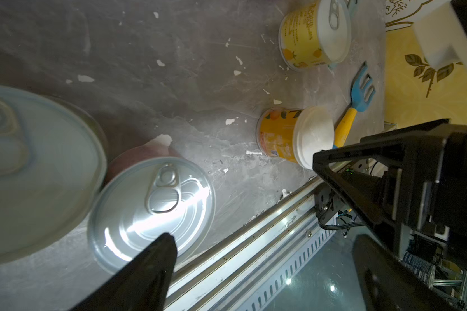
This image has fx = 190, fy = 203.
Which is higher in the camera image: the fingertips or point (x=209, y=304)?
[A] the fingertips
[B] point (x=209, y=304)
A
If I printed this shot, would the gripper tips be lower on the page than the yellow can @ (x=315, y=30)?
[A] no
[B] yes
B
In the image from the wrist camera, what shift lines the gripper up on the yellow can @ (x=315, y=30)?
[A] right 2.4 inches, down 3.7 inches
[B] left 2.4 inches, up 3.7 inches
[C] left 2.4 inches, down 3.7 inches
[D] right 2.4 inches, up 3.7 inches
D
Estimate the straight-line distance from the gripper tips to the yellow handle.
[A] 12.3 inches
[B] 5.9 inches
A
